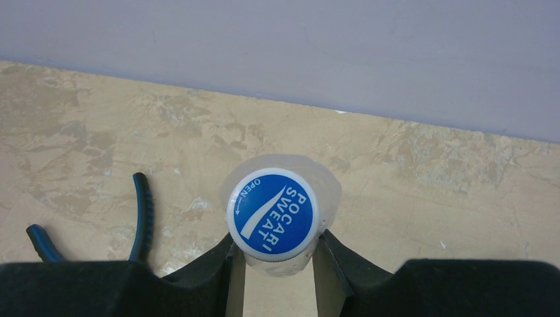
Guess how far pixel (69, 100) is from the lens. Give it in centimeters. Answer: It's about 34.5 centimeters away.
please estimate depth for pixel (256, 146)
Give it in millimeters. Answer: About 332 millimeters from the camera.
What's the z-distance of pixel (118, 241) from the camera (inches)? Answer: I'd estimate 11.4 inches.
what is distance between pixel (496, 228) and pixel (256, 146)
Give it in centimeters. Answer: Looks like 27.8 centimeters.
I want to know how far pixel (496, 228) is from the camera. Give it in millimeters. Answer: 307 millimeters from the camera.
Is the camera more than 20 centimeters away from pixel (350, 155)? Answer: yes
